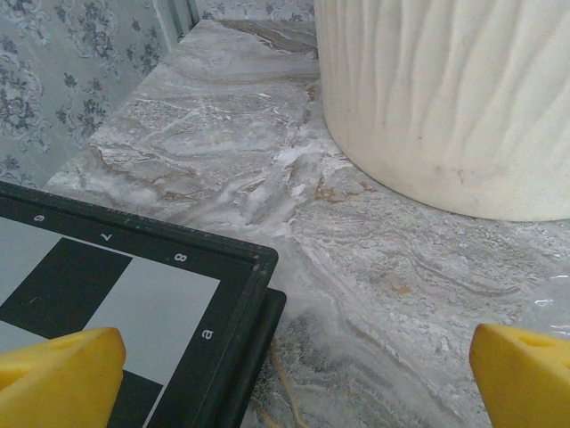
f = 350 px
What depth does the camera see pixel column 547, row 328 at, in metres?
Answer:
0.153 metres or so.
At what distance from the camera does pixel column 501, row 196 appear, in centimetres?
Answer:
Around 17.4 centimetres.
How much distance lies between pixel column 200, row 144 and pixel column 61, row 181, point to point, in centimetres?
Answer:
Best guess: 10.0 centimetres.
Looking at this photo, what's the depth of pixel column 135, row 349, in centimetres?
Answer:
12.2 centimetres, roughly.
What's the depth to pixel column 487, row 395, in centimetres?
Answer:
8.5 centimetres, roughly.
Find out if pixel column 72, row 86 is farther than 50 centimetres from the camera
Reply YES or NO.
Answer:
NO
